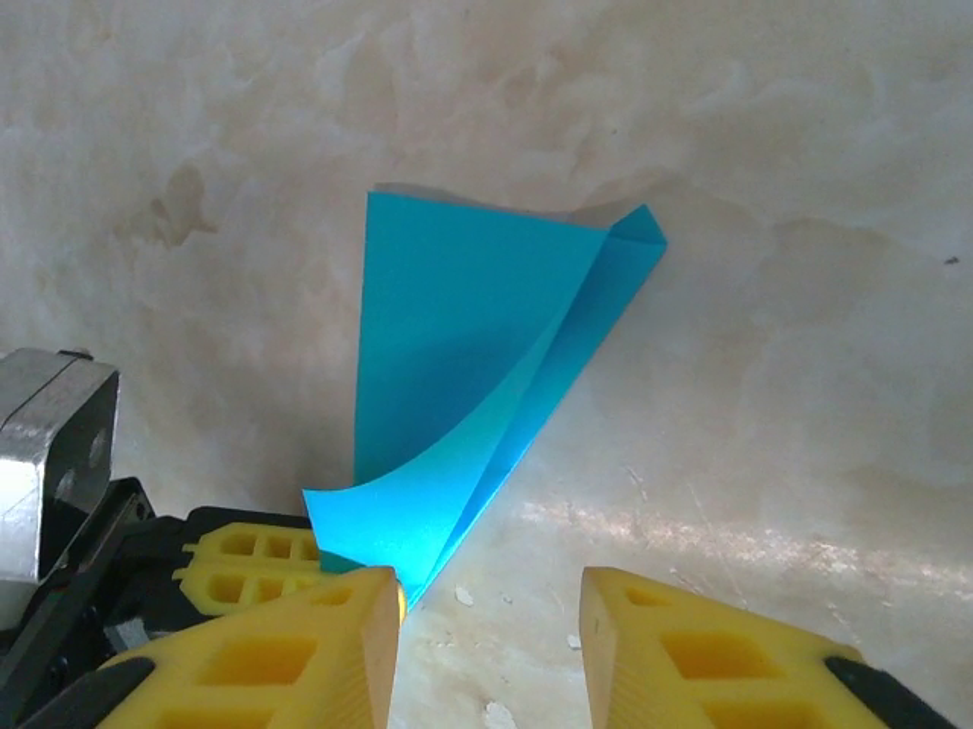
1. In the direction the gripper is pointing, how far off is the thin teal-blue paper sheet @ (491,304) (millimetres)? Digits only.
79
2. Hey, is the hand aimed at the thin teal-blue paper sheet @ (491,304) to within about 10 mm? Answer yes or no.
No
